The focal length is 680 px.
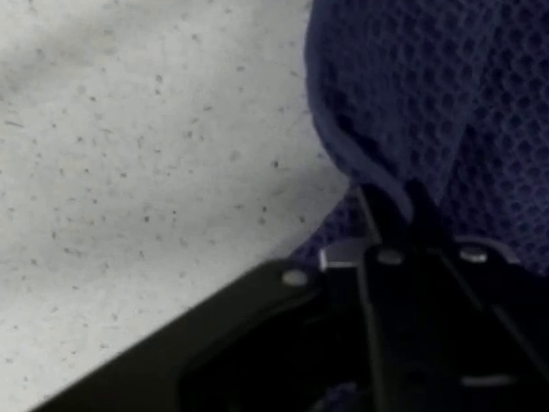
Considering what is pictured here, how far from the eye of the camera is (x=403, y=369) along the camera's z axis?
0.296 feet

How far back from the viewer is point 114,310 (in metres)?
0.26

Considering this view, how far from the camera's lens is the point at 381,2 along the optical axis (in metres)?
0.17

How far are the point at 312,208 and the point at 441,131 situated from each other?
0.178 feet

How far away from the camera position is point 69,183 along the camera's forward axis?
23.2 centimetres

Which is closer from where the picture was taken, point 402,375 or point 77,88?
point 402,375

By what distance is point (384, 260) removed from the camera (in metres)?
0.12

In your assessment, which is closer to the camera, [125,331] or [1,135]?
[1,135]

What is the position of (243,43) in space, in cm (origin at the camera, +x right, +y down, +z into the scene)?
(-0.9, -4.7, 19.6)

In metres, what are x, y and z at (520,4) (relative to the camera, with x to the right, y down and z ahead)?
(0.064, -0.053, 0.175)

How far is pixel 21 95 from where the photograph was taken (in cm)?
21.7

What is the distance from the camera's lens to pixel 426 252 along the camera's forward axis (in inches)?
5.14

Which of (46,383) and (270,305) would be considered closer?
(270,305)

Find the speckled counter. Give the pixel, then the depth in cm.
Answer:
(37, 105), 21.8 cm

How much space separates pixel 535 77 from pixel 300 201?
0.262ft

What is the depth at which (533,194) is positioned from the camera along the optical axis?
0.651 feet

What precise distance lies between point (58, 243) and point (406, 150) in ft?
0.44
